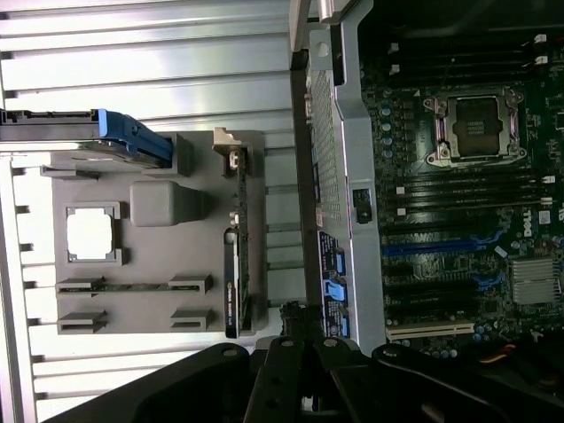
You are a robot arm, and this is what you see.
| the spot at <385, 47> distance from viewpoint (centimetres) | 33.8 |
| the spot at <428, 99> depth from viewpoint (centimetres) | 34.5 |
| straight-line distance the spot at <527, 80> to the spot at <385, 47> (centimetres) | 14.8 |
